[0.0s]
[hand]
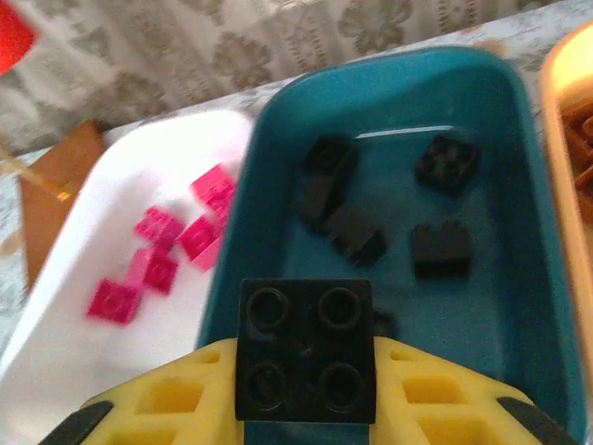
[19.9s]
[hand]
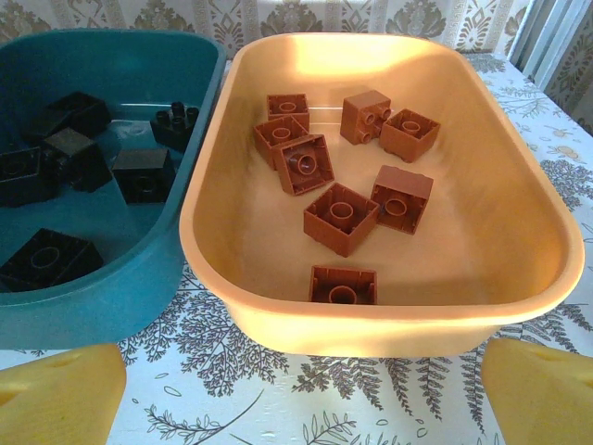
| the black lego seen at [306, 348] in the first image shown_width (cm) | 3.1 |
